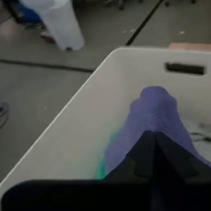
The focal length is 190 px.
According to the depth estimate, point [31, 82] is 225 centimetres from the camera.
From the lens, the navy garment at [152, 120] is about 13 centimetres away.
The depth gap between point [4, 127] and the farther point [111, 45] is 37 centimetres.
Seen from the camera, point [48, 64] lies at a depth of 239 centimetres.
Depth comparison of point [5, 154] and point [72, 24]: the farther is point [72, 24].
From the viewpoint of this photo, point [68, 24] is 218 centimetres away.
